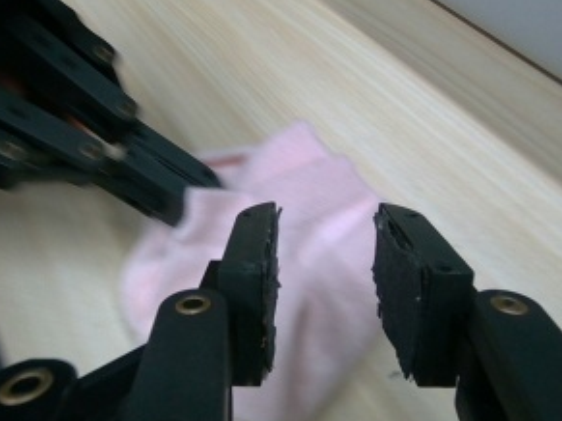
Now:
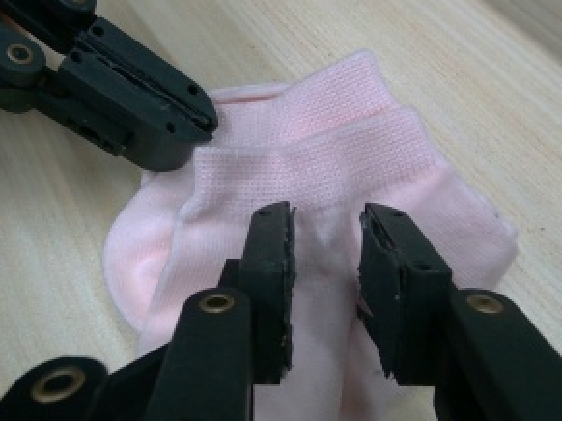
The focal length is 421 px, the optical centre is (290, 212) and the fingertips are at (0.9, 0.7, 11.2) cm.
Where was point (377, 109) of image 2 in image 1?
[318, 157]
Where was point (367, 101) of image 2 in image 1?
[310, 152]
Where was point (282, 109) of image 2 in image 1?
[256, 165]
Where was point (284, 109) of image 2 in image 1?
[258, 164]
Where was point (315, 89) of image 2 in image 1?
[280, 150]
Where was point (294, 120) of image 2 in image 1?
[261, 169]
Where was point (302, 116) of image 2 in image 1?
[266, 166]
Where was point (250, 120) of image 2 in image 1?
[234, 174]
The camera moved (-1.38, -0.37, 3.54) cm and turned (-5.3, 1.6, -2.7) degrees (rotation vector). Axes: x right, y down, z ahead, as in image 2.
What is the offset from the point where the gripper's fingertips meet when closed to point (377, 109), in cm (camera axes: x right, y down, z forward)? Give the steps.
In image 1: (318, 157)
Lens distortion: small
Corrected for the turn = (318, 157) rotated by (5.3, -1.6, 2.7) degrees = (310, 118)
Disparity in x = 310 - 377 = -67 px
Pixels from centre = 310 - 290 = 20 px
Depth = (focal length · move right - pixels from centre · move ahead) / disparity = (421 · (-1.38) - 20 · 3.54) / (-67) = (-580.98 - 70.8) / (-67) = -651.78 / (-67) = 9.7 cm
Right of the camera = (x - centre x) · depth / focal length = (377 - 290) · 9.7 / 421 = 2.0 cm
Down from the camera = (y - centre y) · depth / focal length = (109 - 212) · 9.7 / 421 = -2.4 cm
Offset = (right, down, depth) - fingertips = (2.0, -2.4, 9.7) - (0.9, 0.7, 11.2) = (1.1, -3.1, -1.5) cm
Between the fingers? no
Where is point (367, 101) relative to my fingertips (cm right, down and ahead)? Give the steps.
In image 1: (310, 152)
Lens distortion: small
Corrected for the turn = (310, 152) rotated by (5.3, -1.6, 2.7) degrees = (302, 112)
Disparity in x = 302 - 367 = -65 px
Pixels from centre = 302 - 290 = 12 px
Depth = (focal length · move right - pixels from centre · move ahead) / disparity = (421 · (-1.38) - 12 · 3.54) / (-65) = (-580.98 - 42.48) / (-65) = -623.46 / (-65) = 9.6 cm
Right of the camera = (x - centre x) · depth / focal length = (367 - 290) · 9.6 / 421 = 1.8 cm
Down from the camera = (y - centre y) · depth / focal length = (101 - 212) · 9.6 / 421 = -2.5 cm
Offset = (right, down, depth) - fingertips = (1.8, -2.5, 9.6) - (0.9, 0.7, 11.2) = (0.9, -3.2, -1.6) cm
Between the fingers? no
